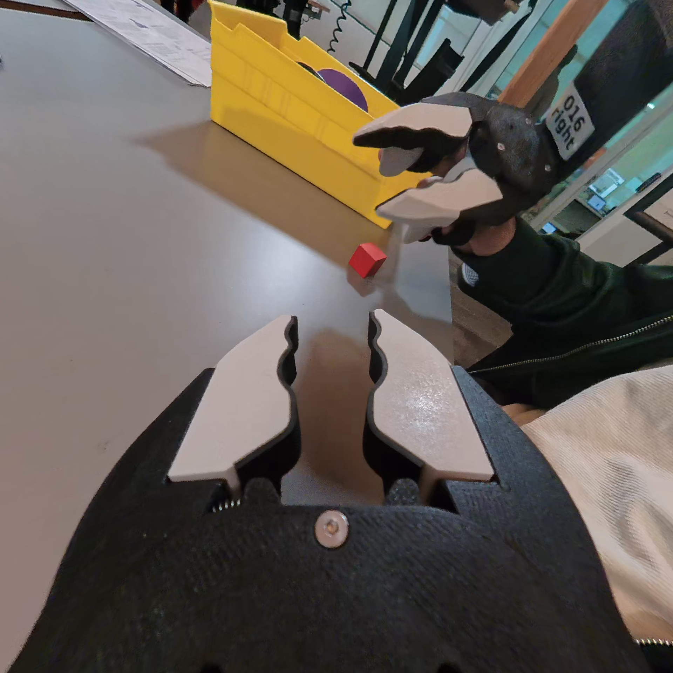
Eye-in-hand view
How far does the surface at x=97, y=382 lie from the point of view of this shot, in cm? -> The depth is 13.9 centimeters.
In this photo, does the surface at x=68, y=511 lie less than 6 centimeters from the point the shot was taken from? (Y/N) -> N
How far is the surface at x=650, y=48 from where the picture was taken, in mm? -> The depth is 143 millimeters.
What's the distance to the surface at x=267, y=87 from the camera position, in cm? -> I'd say 31.2 centimeters.
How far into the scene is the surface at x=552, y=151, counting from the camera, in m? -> 0.214 meters from the camera.
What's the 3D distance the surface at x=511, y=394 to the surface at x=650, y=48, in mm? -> My estimate is 333 millimeters.
